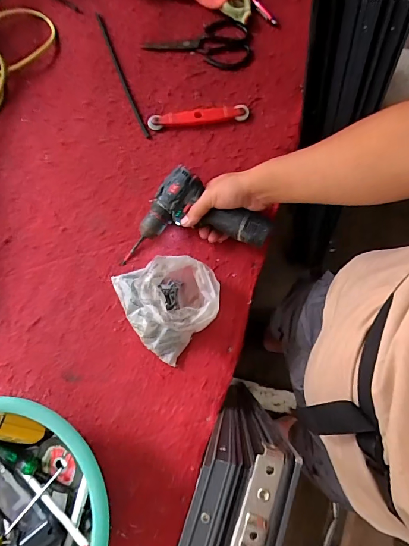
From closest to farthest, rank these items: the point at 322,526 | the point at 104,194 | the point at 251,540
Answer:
the point at 251,540, the point at 104,194, the point at 322,526

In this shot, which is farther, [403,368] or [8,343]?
[8,343]

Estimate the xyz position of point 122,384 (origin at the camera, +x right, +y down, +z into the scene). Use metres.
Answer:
(-0.139, 0.188, 0.586)

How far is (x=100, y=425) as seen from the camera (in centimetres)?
57.5

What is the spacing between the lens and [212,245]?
0.624 m

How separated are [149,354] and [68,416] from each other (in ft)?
0.546

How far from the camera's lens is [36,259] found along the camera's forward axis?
63.8cm

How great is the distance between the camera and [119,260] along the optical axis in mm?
636

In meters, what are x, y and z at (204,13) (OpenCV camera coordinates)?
(0.001, -0.613, 0.824)

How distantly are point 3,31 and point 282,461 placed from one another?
97.6 centimetres

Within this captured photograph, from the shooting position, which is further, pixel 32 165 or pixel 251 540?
pixel 32 165

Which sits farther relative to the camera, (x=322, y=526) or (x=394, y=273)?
(x=322, y=526)

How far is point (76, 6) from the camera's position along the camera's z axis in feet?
2.636

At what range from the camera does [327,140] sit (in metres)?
0.469

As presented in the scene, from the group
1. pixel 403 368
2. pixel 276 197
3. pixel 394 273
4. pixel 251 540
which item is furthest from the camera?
pixel 276 197

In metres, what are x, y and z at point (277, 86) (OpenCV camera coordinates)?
(0.155, -0.397, 0.741)

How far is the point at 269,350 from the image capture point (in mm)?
1354

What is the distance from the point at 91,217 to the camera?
2.173ft

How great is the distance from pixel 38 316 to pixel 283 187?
0.471 m

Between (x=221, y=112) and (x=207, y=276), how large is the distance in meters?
0.356

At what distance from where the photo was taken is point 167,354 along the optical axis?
579 millimetres

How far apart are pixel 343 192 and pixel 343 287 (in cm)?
14.8

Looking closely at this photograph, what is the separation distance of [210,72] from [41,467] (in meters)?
0.803
